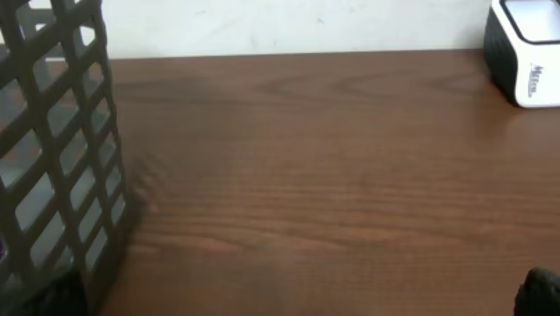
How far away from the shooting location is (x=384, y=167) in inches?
15.57

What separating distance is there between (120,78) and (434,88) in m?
0.382

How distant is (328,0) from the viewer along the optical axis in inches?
22.31

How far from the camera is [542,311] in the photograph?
0.086m

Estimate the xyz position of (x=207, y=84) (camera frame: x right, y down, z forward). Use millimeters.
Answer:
(-87, -89, 546)

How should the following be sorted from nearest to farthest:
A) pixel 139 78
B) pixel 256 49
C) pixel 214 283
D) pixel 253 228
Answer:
pixel 214 283 < pixel 253 228 < pixel 139 78 < pixel 256 49

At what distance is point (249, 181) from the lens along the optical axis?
0.390 metres

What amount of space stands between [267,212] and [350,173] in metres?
0.084

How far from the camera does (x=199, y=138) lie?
44.9cm

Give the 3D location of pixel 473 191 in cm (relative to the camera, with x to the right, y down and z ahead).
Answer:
(15.8, 2.7, 36.3)

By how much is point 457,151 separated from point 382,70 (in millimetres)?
179

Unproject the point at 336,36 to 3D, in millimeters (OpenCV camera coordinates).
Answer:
(76, -162, 594)

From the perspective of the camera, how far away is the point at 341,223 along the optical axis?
0.343 metres

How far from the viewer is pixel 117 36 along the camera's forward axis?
0.607m

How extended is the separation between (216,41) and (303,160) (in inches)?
10.78

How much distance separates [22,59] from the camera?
7.43 inches

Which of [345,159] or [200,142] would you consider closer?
[345,159]

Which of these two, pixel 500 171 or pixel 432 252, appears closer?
pixel 432 252

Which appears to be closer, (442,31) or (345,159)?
(345,159)

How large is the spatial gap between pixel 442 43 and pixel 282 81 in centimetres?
23.1

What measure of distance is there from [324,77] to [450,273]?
307 mm

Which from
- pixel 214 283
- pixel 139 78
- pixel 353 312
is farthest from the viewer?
pixel 139 78

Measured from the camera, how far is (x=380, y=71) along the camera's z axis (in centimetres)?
54.8
